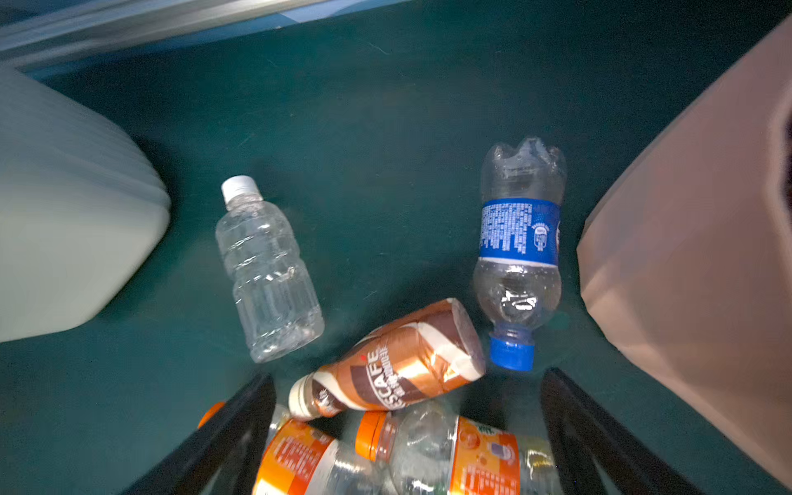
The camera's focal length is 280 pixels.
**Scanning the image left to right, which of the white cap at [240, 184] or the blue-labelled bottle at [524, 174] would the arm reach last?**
The blue-labelled bottle.

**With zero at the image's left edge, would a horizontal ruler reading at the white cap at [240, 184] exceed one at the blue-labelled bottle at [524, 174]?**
No.

